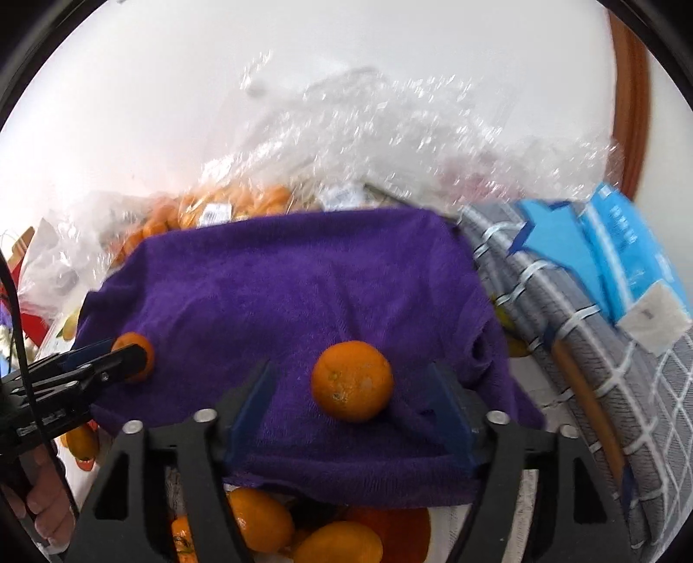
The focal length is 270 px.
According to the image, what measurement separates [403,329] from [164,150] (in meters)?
0.446

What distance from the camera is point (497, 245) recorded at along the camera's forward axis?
0.530ft

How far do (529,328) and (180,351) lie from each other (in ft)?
0.829

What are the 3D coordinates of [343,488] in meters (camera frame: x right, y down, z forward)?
(-0.003, 0.079, 0.088)

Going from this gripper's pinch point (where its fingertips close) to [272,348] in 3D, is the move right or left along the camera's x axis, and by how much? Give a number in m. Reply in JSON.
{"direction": "left", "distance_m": 0.054}

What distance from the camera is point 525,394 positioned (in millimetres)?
130

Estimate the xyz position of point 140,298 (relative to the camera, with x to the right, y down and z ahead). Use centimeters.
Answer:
(-22.3, 0.4, 21.7)

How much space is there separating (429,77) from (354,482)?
399 mm

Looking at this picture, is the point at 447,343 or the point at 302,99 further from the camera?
the point at 302,99

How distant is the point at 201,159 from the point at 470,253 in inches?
15.22

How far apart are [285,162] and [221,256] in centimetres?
14.3

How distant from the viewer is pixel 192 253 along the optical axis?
0.803ft

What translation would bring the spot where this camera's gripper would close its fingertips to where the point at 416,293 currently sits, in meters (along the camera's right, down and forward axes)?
(0.046, -0.038, 0.064)

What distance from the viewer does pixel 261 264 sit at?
236 mm

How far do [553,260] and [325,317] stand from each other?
17.2 centimetres

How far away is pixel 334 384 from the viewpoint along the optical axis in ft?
0.396

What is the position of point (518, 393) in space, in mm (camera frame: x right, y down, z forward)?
(99, 59, 129)

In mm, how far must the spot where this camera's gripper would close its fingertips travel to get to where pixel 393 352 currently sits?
41

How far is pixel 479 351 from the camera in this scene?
0.401 ft

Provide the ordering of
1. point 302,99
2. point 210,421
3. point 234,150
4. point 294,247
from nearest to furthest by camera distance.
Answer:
point 210,421 < point 294,247 < point 302,99 < point 234,150

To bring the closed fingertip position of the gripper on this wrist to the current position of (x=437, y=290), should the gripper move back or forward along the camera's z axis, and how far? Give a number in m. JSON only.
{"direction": "forward", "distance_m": 0.047}

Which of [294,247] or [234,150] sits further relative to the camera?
[234,150]

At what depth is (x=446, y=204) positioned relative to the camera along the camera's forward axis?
0.791 feet

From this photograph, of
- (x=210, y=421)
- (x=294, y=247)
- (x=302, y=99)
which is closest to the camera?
(x=210, y=421)

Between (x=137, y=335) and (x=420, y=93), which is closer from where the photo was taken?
(x=137, y=335)

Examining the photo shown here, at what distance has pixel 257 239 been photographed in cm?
24.2

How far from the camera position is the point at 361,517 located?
9.8cm
